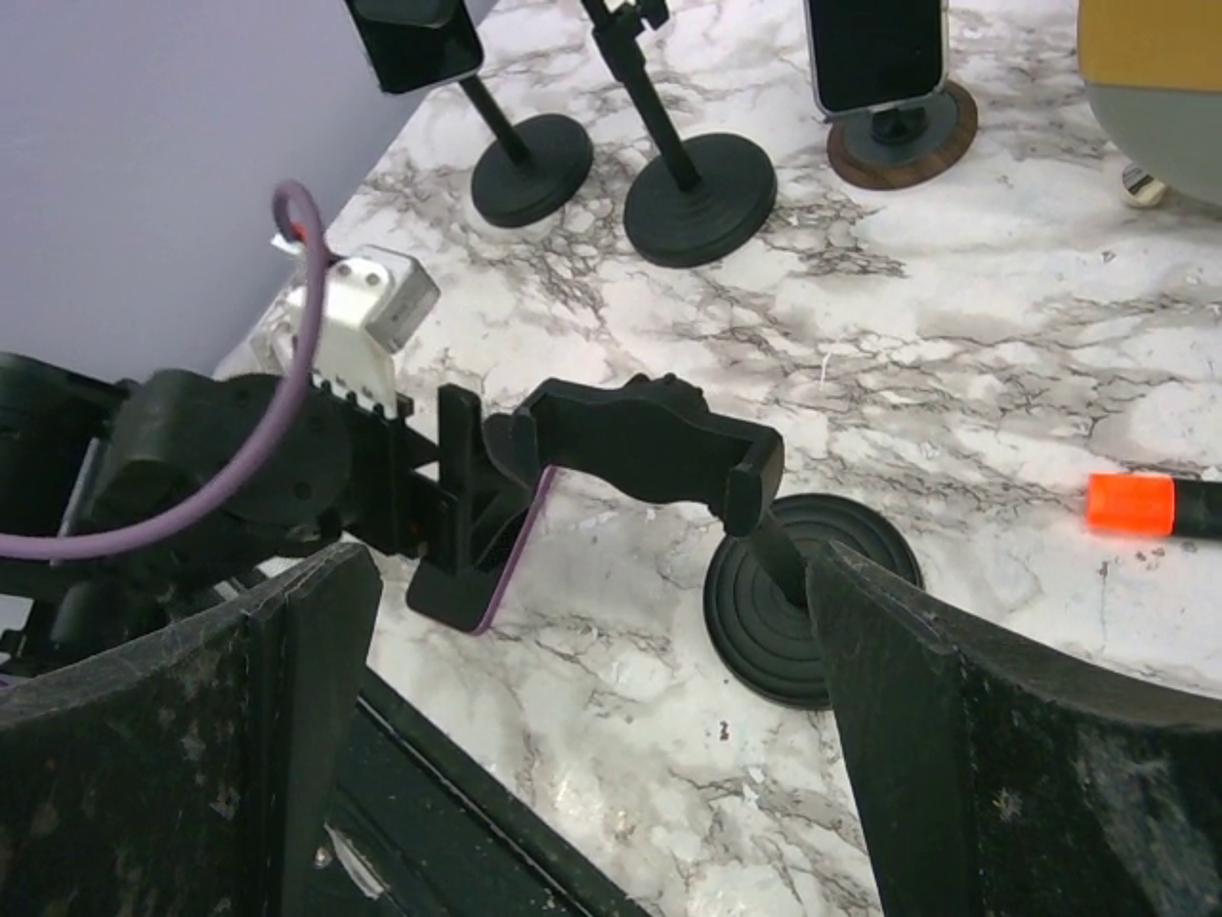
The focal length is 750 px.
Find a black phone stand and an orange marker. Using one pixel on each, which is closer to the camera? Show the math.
Black phone stand: at (701, 199), depth ≈ 52.0 cm
Orange marker: at (1138, 505), depth ≈ 33.4 cm
Depths: 33.4 < 52.0
Closer to the camera: orange marker
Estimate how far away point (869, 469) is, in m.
0.41
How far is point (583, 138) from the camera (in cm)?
61.4
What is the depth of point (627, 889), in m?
0.37
